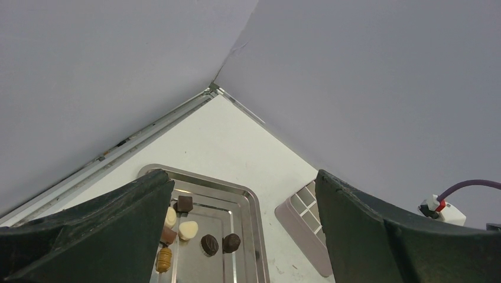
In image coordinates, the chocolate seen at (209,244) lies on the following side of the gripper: left.
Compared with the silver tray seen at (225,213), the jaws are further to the right in the image.
